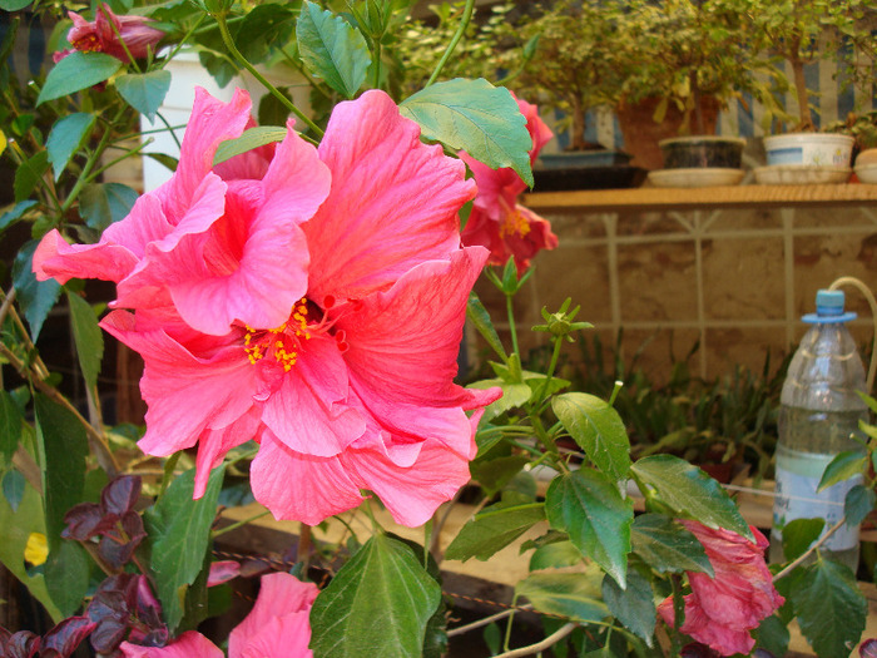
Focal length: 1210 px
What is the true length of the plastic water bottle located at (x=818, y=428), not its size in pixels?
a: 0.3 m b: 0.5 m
a
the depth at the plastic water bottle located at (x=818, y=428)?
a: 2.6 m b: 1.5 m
b
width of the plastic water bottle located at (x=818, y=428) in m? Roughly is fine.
0.1 m
